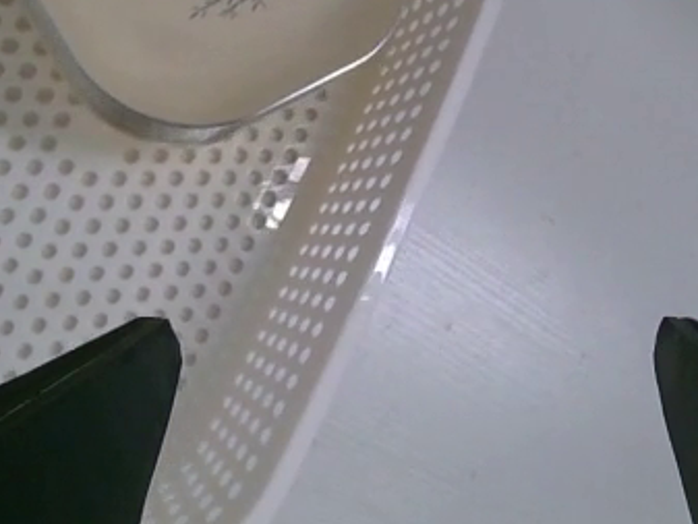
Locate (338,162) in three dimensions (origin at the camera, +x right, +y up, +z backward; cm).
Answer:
(-0.4, 4.8, -39.5)

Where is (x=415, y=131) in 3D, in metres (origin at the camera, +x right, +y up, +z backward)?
(0.029, 0.056, -0.345)

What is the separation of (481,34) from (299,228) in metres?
0.124

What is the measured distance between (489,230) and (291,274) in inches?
4.70

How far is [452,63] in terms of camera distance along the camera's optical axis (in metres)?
0.344

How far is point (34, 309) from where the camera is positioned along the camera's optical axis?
14.13 inches

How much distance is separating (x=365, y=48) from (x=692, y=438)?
0.251 metres

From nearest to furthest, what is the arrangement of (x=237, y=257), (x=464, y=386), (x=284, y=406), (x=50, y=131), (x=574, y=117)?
(x=284, y=406)
(x=50, y=131)
(x=237, y=257)
(x=464, y=386)
(x=574, y=117)

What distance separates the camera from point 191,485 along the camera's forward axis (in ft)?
1.112

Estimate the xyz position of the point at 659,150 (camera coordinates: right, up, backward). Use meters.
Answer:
(0.192, 0.069, -0.481)

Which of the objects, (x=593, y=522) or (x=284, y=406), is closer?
(x=284, y=406)

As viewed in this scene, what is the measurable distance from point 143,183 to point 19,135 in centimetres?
5.3

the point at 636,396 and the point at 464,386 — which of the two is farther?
the point at 636,396

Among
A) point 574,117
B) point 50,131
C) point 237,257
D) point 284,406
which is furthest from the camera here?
point 574,117

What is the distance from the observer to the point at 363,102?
40.0cm

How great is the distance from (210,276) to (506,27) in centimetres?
21.5

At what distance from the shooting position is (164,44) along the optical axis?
331 mm

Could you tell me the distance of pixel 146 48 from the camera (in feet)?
1.076

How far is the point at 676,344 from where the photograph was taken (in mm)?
136

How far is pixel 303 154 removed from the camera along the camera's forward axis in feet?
1.313

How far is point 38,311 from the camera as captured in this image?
36.0cm

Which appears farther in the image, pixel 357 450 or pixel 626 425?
pixel 626 425

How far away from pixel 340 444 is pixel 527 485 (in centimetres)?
11.2
